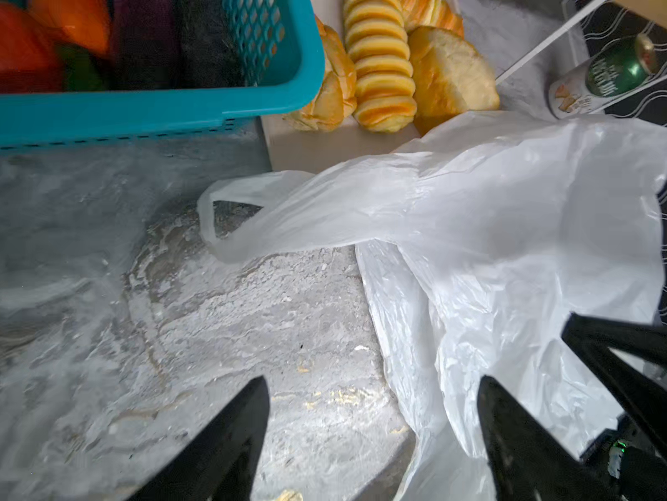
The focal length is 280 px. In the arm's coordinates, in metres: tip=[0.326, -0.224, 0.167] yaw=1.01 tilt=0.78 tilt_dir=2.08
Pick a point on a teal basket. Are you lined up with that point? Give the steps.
Teal basket: pixel (272, 26)
Spot straight below the gripper: (291, 336)
Gap right in the image ≈ -0.036 m
Gap up in the image ≈ 0.189 m
Image right, in the arm's axes = (cos(yaw), sin(yaw)) = (cos(1.01), sin(1.01)) = (0.532, 0.847)
Image up, in the arm's axes = (-sin(yaw), cos(yaw)) = (-0.847, 0.532)
Move = gap right × image right + gap up × image up = -0.036 × (0.532, 0.847) + 0.189 × (-0.847, 0.532) = (-0.179, 0.070) m
Target = tip + move = (0.326, -0.224) + (-0.179, 0.070) = (0.147, -0.154) m
Length of the move = √((-0.179)² + 0.070²) = 0.192 m
Lined up (within 0.02 m)? 0.192 ≥ 0.02, so no
